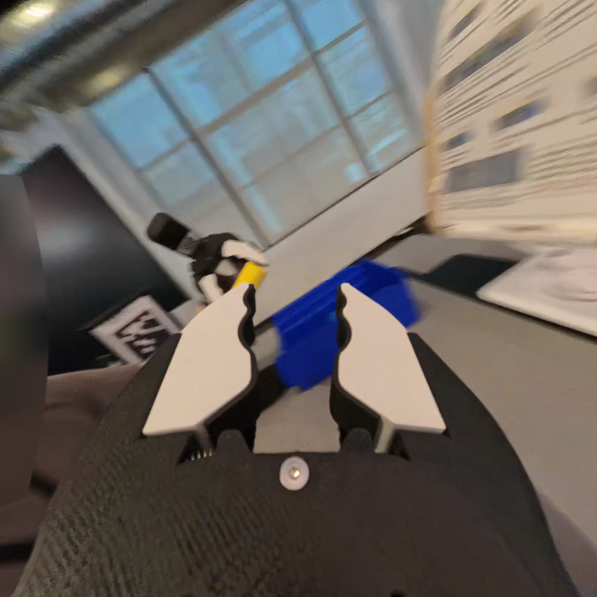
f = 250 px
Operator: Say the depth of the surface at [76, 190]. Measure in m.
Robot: 1.230
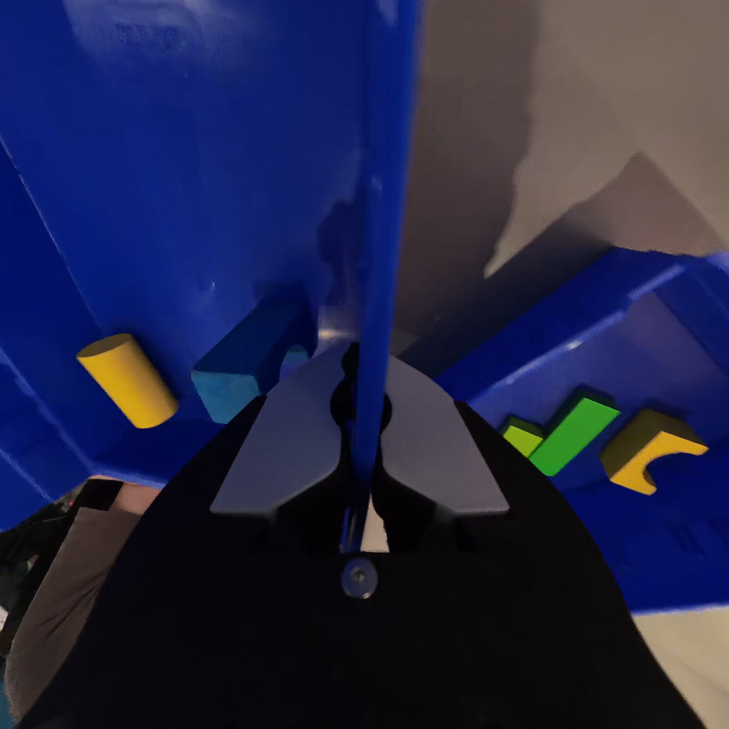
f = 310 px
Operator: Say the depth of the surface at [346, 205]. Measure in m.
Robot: 0.134
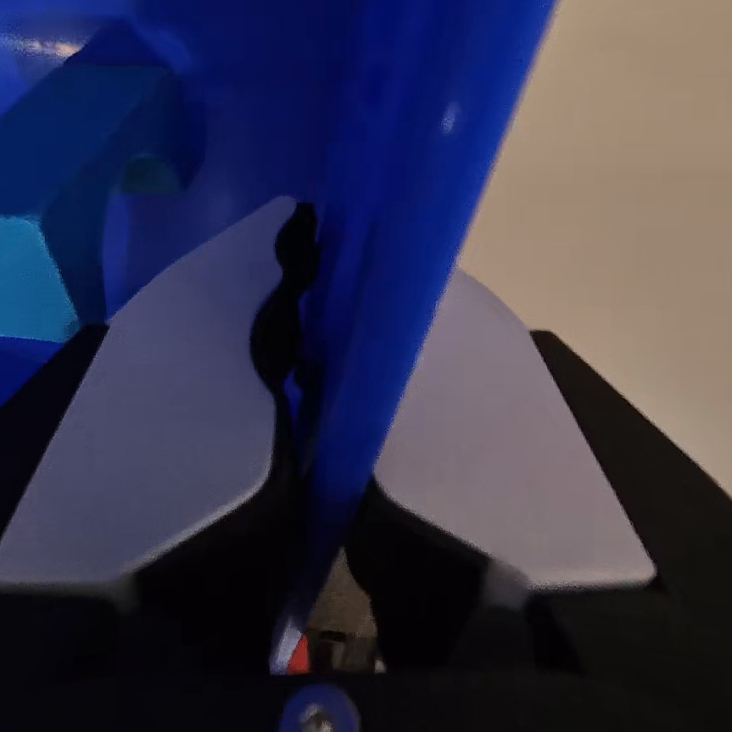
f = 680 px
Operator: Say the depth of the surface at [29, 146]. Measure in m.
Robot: 0.123
